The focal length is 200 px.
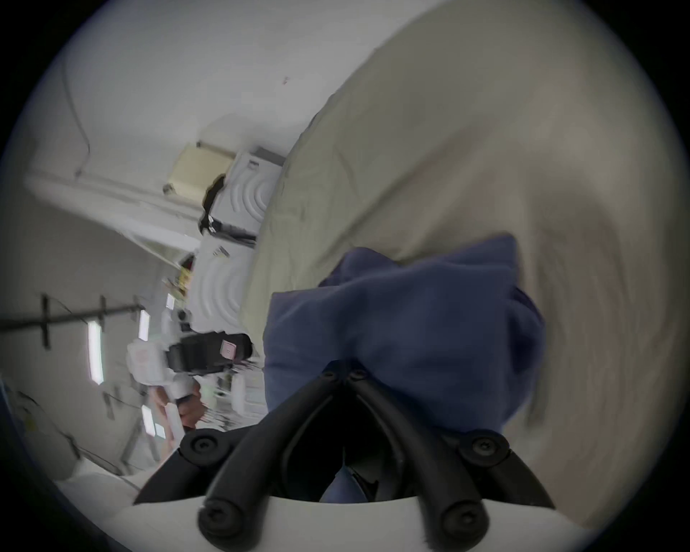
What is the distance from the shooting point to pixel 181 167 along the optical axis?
1055 millimetres

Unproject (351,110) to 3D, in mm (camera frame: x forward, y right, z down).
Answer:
(304, 12, -313)

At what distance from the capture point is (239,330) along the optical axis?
1060 millimetres

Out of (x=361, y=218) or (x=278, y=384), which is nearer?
(x=278, y=384)

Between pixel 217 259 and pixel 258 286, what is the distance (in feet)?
2.034

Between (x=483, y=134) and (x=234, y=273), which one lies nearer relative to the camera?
(x=483, y=134)

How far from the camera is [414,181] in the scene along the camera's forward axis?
0.136 metres

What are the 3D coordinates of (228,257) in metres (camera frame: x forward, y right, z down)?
(1.071, -0.689, -0.110)

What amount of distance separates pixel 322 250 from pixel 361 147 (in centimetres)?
14.1

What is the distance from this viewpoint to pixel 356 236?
0.610 feet

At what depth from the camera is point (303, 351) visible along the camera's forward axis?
124 mm

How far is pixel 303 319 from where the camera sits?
4.79 inches

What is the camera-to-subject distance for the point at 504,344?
0.065 metres

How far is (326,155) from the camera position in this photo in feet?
1.119

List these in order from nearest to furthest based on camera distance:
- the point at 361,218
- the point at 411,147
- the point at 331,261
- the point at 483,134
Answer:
the point at 483,134, the point at 411,147, the point at 361,218, the point at 331,261

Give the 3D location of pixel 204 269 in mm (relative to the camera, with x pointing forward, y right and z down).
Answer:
(993, -806, -38)

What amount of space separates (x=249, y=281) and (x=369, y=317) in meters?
0.937

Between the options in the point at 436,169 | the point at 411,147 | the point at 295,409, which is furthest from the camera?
the point at 411,147

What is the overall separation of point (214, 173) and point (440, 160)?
166.9 cm

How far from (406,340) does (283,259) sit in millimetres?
368

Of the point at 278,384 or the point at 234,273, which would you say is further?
the point at 234,273

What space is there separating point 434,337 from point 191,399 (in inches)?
12.91

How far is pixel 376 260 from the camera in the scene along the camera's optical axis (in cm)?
14.1
